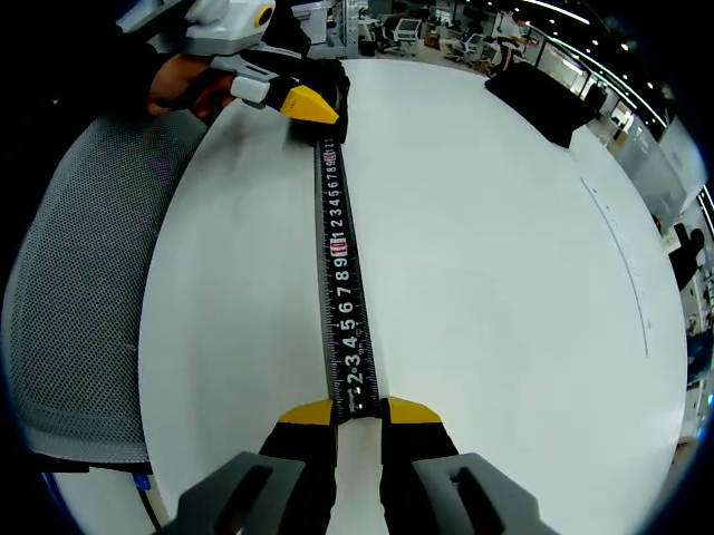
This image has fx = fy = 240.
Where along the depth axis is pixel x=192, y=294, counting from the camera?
around 14.5 cm
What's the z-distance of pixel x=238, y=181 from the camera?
around 19.3 cm
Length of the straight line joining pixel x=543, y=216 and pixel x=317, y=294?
around 22.9 cm
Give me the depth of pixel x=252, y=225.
around 16.9 cm
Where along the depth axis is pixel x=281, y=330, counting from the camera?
around 13.9 cm
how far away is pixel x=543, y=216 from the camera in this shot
around 18.0 cm
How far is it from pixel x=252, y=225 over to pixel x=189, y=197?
around 10.6 cm
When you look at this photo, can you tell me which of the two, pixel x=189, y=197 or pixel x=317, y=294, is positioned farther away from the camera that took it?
pixel x=189, y=197
